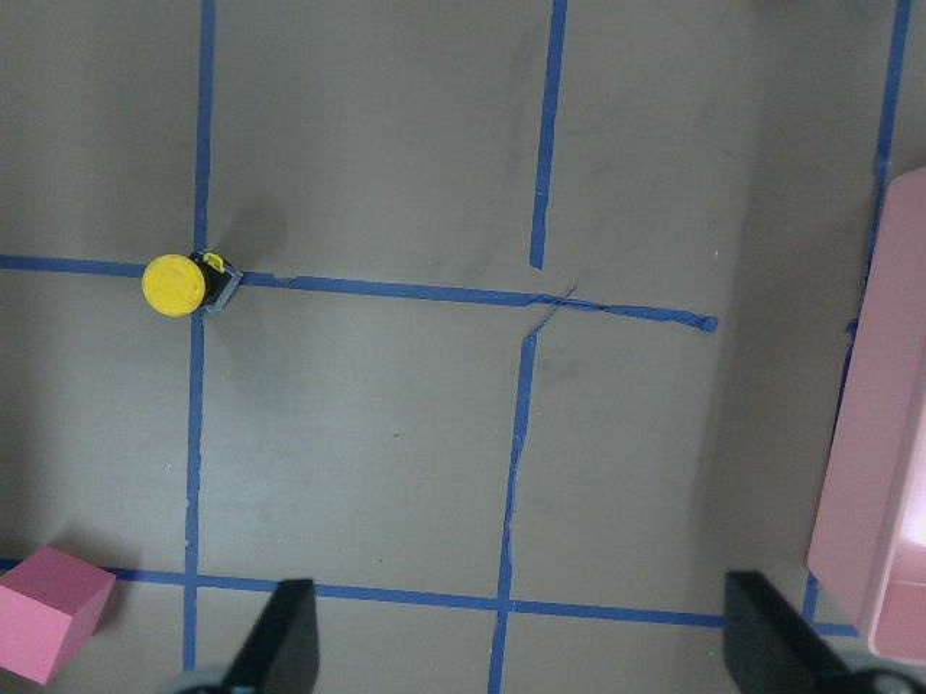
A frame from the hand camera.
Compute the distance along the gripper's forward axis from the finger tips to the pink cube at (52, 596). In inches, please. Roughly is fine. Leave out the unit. 11
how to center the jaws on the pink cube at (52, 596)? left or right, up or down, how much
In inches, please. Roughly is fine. left by 12, down by 6
